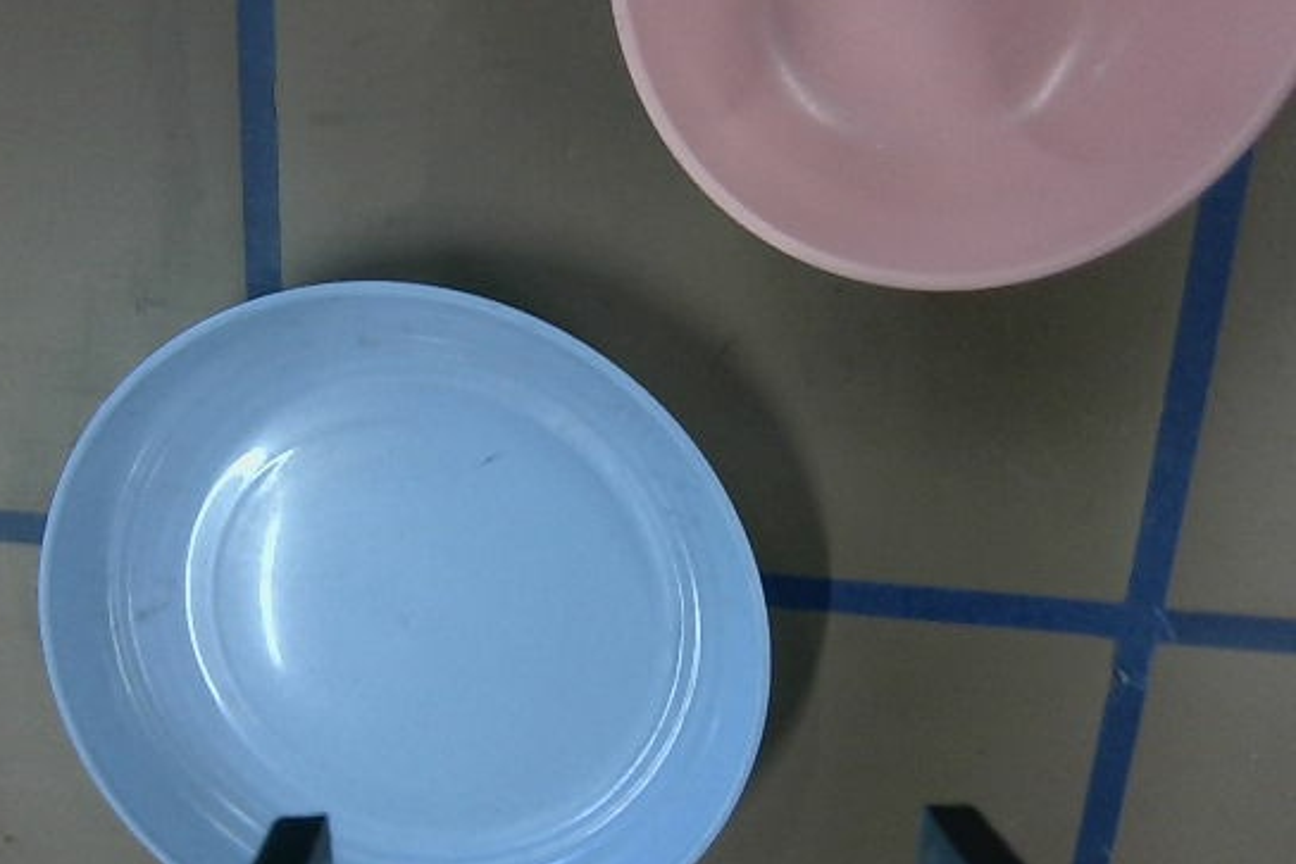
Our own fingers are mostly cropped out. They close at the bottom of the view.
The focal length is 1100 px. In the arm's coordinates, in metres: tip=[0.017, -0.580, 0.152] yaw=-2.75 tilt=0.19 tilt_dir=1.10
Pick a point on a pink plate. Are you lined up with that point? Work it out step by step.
Pink plate: pixel (939, 82)
Spot straight below the gripper: (660, 554)
Offset right in the image ~ 0.065 m
Offset up in the image ~ 0.119 m
Image right, in the arm's axes = (cos(yaw), sin(yaw)) = (cos(-2.75), sin(-2.75)) = (-0.924, -0.382)
Image up, in the arm's axes = (-sin(yaw), cos(yaw)) = (0.382, -0.924)
Move = offset right * image right + offset up * image up = 0.065 * (-0.924, -0.382) + 0.119 * (0.382, -0.924) = (-0.015, -0.135) m
Goal = tip + move = (0.017, -0.580) + (-0.015, -0.135) = (0.002, -0.715) m
Distance to move = sqrt((-0.015)**2 + (-0.135)**2) = 0.136 m
Lined up (within 0.02 m)? 0.136 >= 0.02, so no
